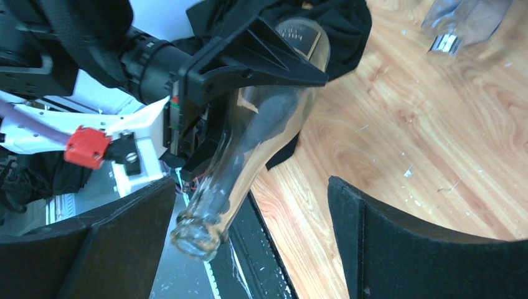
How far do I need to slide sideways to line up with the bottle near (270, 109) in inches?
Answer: 0.5 inches to the right
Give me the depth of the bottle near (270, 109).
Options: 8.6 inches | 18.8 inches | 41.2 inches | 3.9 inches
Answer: 8.6 inches
